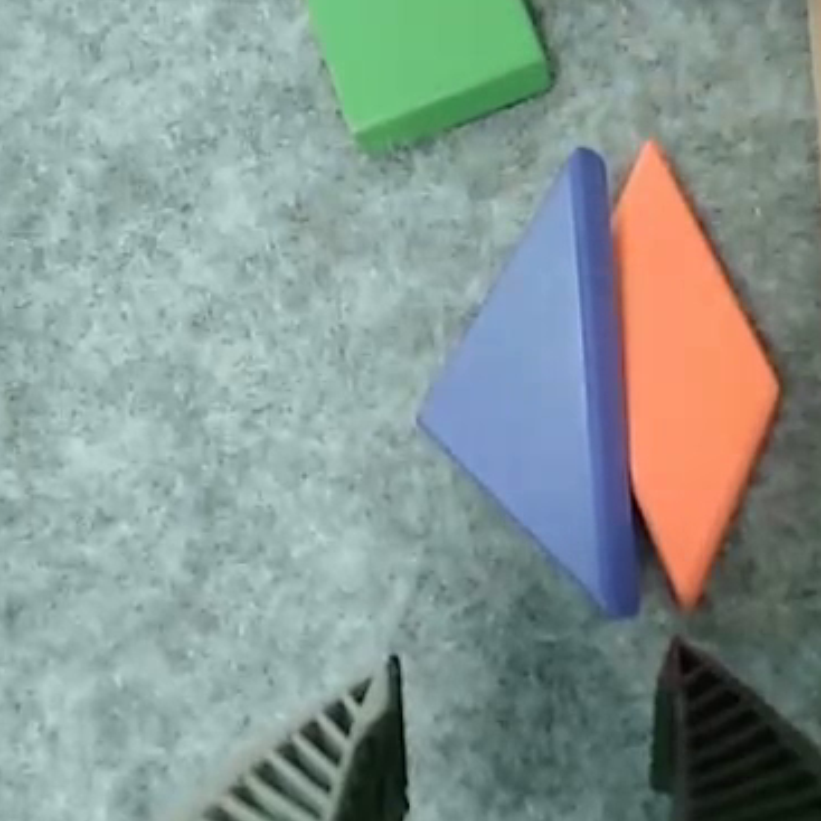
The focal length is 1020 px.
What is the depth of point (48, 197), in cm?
18.0
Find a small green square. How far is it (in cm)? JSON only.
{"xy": [423, 61], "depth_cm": 16.3}
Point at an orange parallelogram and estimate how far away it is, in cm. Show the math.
Location: (701, 385)
Edge pixels: (626, 377), (771, 367)
Apparent span = sqrt((771 - 626)^2 + (377 - 367)^2) = 145 px
Actual span ≈ 2.1 cm
Depth = focal length * actual span / apparent span = 1020 * 2.1 / 145 = 14.8 cm
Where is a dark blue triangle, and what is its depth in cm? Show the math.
Location: (522, 408)
Edge pixels: (428, 396), (622, 381)
Apparent span = sqrt((622 - 428)^2 + (396 - 381)^2) = 195 px
Actual span ≈ 3.0 cm
Depth = focal length * actual span / apparent span = 1020 * 3.0 / 195 = 15.7 cm
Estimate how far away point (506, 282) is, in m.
0.153
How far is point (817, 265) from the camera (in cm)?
15.5
